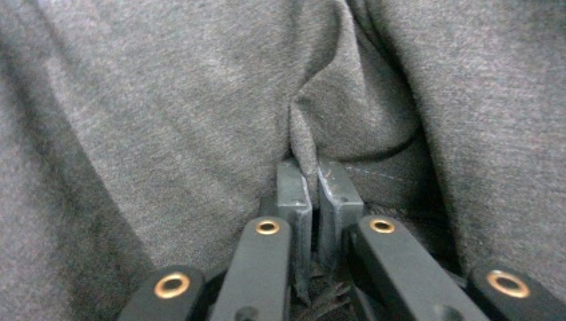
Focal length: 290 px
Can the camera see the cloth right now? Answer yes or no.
Yes
